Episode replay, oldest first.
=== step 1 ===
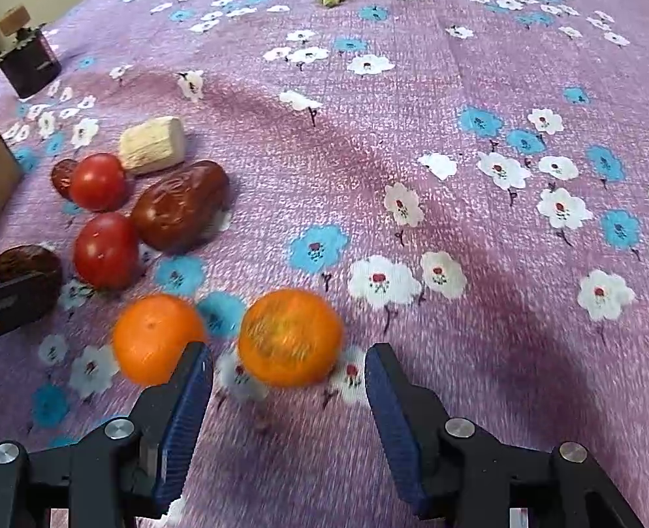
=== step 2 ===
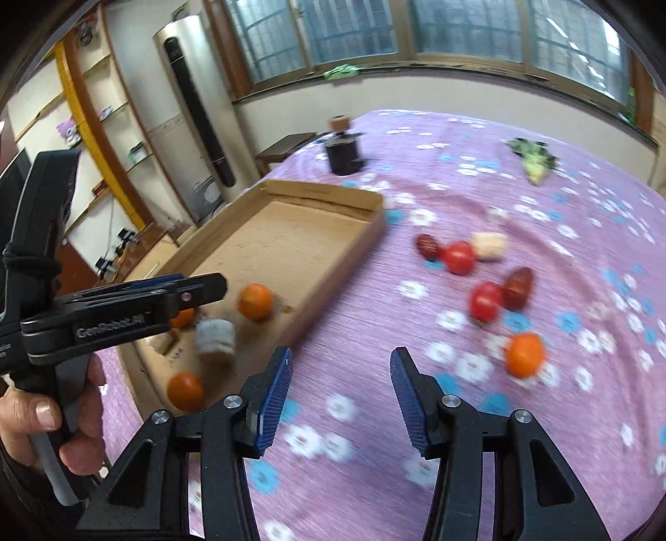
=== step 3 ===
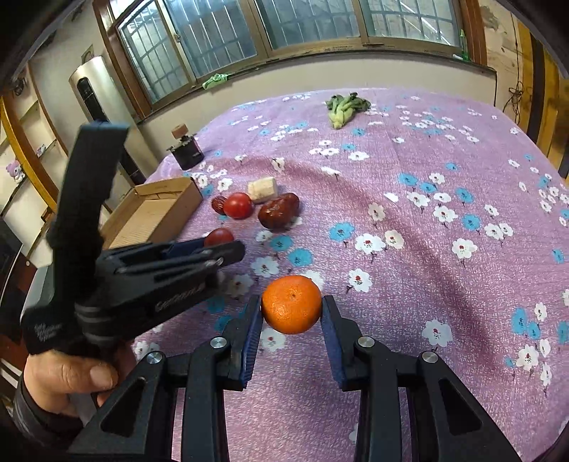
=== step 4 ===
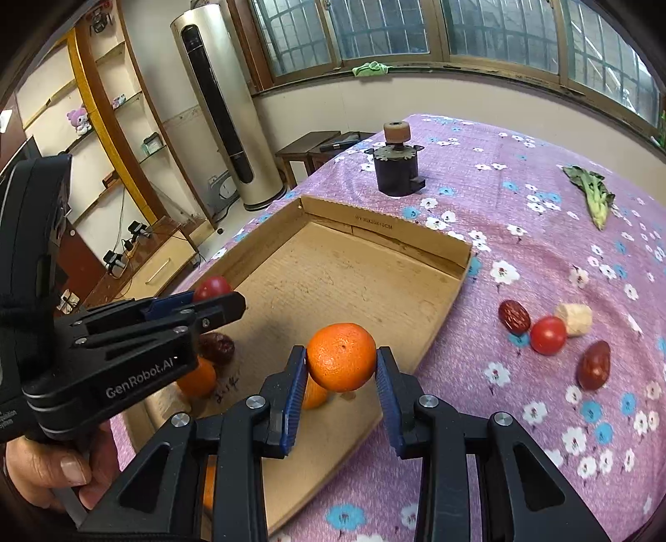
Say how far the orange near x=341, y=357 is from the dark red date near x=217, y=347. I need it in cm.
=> around 13 cm
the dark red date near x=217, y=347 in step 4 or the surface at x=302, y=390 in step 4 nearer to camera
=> the surface at x=302, y=390 in step 4
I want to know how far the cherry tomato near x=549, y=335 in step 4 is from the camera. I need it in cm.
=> around 14 cm
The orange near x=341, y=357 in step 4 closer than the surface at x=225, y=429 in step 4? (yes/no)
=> no
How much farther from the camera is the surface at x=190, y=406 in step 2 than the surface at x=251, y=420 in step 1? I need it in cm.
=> 4 cm
